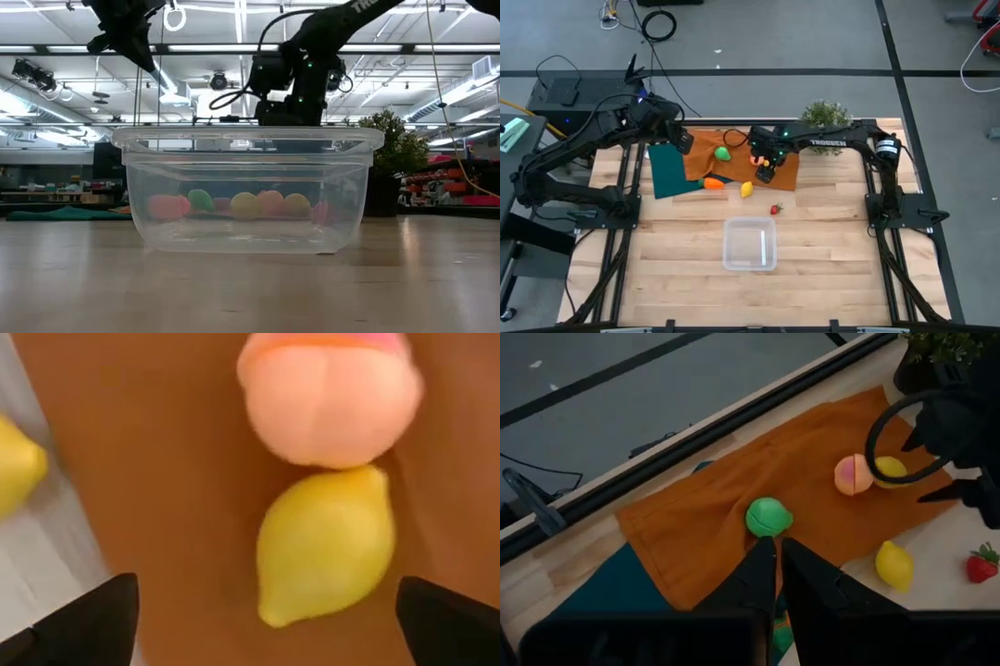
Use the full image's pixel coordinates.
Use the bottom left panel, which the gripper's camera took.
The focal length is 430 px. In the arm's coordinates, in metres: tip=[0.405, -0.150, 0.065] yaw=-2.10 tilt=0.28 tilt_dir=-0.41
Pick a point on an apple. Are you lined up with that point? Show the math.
Apple: at (332, 382)
Spot straight below the gripper: (257, 566)
Gap right in the picture ≈ 0.019 m
Gap up in the picture ≈ 0.056 m
Picture right, in the arm's axes = (cos(yaw), sin(yaw)) = (cos(-2.10), sin(-2.10)) = (-0.505, -0.863)
Picture up, in the arm's axes = (-sin(yaw), cos(yaw)) = (0.863, -0.505)
Move = gap right × picture right + gap up × picture up = 0.019 × (-0.505, -0.863) + 0.056 × (0.863, -0.505) = (0.039, -0.045) m
New position = tip + move = (0.405, -0.150) + (0.039, -0.045) = (0.444, -0.195) m
Length of the move = √(0.039² + (-0.045)²) = 0.060 m
Lined up (within 0.02 m)? 0.060 ≥ 0.02, so no
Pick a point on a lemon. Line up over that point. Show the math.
Lemon: at (323, 545)
Spot straight below the gripper: (257, 566)
Gap right in the picture ≈ 0.019 m
Gap up in the picture ≈ 0.009 m
Picture right, in the arm's axes = (cos(yaw), sin(yaw)) = (cos(-2.10), sin(-2.10)) = (-0.505, -0.863)
Picture up, in the arm's axes = (-sin(yaw), cos(yaw)) = (0.863, -0.505)
Move = gap right × picture right + gap up × picture up = 0.019 × (-0.505, -0.863) + 0.009 × (0.863, -0.505) = (-0.002, -0.021) m
New position = tip + move = (0.405, -0.150) + (-0.002, -0.021) = (0.403, -0.171) m
Length of the move = √((-0.002)² + (-0.021)²) = 0.021 m
Lined up before the move (within 0.02 m)? 0.021 ≥ 0.02, so no
